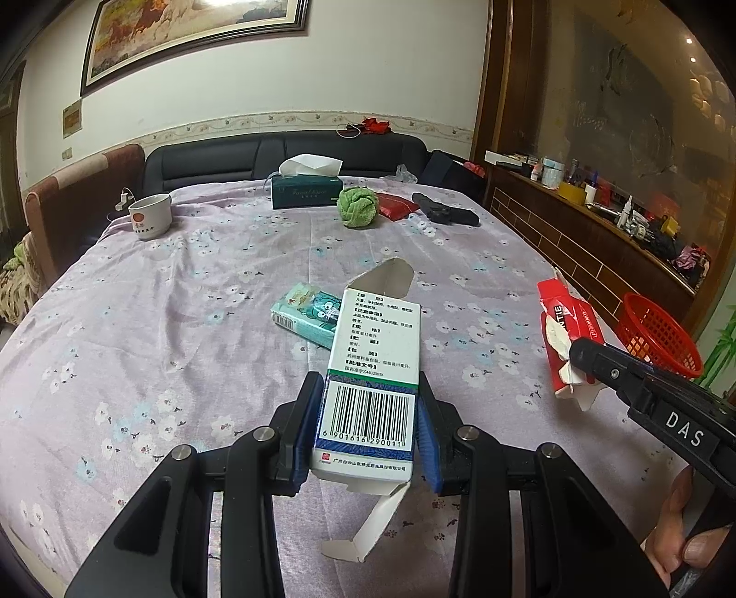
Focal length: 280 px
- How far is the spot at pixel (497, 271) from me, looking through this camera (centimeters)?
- 38.6 cm
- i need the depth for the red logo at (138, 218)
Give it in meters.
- 0.353 m
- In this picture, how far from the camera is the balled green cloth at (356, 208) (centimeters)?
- 44.1 cm
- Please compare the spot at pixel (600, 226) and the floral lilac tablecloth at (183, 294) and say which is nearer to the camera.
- The floral lilac tablecloth at (183, 294)
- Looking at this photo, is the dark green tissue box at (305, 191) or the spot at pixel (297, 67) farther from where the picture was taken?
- The spot at pixel (297, 67)
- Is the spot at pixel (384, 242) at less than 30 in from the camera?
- Yes
